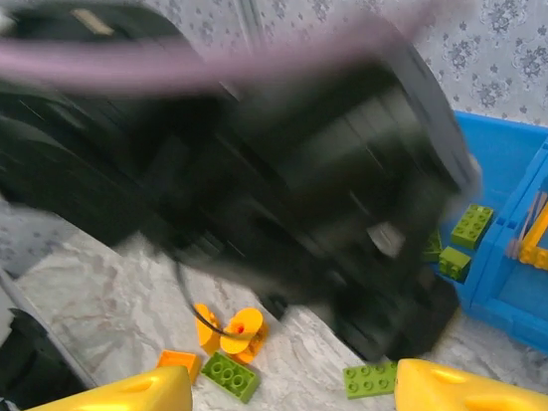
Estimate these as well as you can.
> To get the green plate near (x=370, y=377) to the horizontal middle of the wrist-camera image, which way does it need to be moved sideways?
left
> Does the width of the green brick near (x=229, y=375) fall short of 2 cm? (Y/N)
N
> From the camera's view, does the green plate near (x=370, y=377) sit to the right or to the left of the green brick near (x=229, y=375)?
right
